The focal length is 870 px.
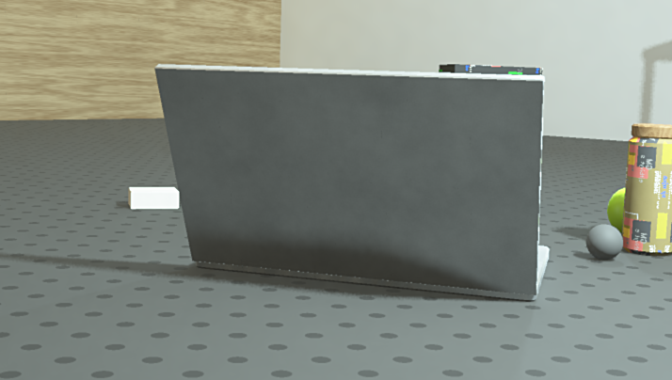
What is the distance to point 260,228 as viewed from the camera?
816 mm

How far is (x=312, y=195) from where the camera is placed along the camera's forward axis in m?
0.781

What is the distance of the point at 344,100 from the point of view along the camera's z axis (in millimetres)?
724

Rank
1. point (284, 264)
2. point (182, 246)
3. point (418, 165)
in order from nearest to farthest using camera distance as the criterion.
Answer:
1. point (418, 165)
2. point (284, 264)
3. point (182, 246)

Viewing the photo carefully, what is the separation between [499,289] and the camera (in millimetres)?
775

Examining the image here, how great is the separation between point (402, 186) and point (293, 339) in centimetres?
18.1

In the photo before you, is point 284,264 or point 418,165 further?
point 284,264

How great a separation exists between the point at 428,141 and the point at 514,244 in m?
0.118

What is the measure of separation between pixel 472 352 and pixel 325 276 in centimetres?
23.1

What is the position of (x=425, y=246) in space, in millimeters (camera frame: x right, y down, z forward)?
(80, 51, 775)

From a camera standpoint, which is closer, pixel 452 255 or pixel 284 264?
pixel 452 255

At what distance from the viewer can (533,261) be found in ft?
2.465

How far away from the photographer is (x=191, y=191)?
0.817m

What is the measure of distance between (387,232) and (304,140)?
11.2cm

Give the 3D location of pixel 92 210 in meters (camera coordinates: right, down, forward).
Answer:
(-0.336, 0.028, 1.203)

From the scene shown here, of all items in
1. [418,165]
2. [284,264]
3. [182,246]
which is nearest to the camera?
[418,165]

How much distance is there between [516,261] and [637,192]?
321mm

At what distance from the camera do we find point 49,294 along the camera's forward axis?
0.740 meters

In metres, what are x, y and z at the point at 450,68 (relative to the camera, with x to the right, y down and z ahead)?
(0.177, -0.189, 1.343)

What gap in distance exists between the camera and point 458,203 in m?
0.743

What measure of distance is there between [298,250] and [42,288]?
0.230m

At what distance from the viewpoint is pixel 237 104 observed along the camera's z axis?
2.478ft
